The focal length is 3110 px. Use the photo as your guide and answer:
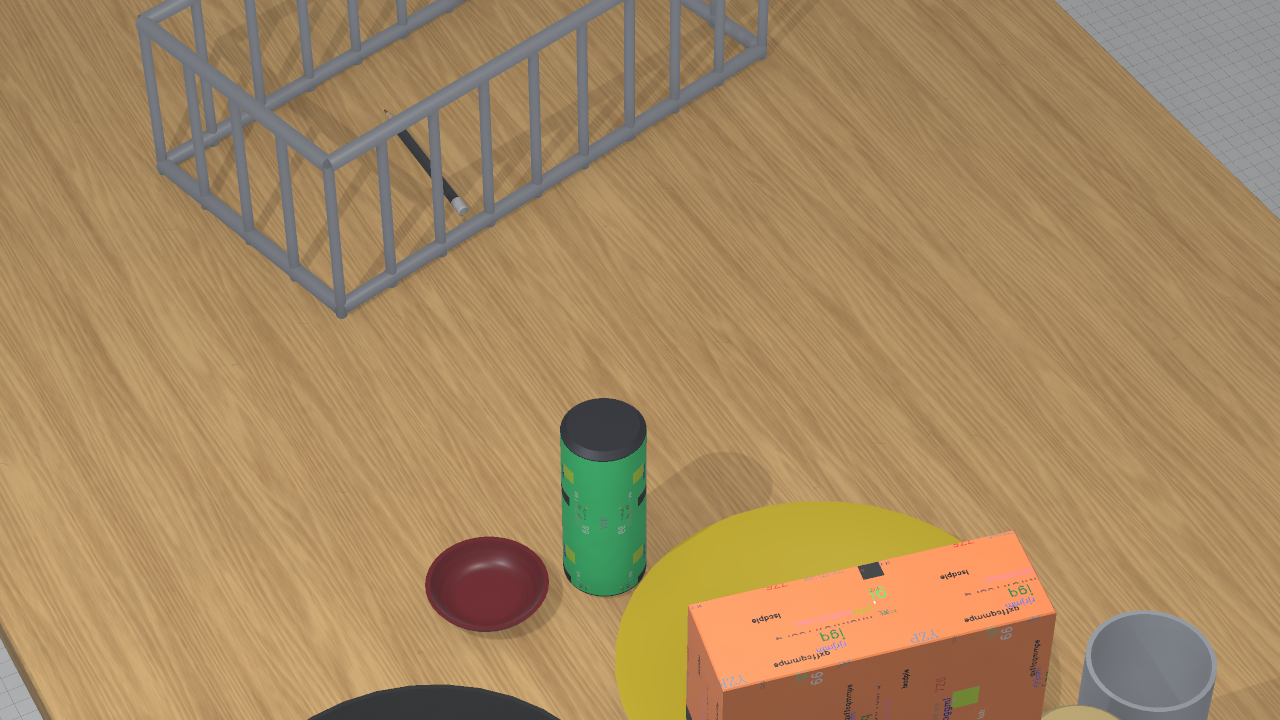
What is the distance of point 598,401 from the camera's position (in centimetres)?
191.1

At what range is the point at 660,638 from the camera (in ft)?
6.354

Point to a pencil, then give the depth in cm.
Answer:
(424, 163), 225.6 cm

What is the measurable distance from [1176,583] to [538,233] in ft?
1.731

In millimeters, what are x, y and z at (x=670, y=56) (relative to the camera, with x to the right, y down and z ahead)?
(22, -221, 2270)

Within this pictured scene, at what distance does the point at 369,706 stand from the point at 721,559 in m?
0.258

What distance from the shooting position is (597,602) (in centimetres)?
197.3

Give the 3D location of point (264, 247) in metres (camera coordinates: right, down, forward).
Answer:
(-0.264, -0.079, 2.186)

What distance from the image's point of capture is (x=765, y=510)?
6.584 feet

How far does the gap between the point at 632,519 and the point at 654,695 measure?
110 millimetres

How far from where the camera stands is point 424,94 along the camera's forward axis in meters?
2.321

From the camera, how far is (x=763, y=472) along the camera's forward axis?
2052 millimetres

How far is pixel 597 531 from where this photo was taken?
1.927 m

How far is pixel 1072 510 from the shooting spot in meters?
2.028

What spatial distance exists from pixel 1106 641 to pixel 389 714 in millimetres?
428

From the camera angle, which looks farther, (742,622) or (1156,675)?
(1156,675)

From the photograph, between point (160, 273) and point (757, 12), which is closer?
point (160, 273)
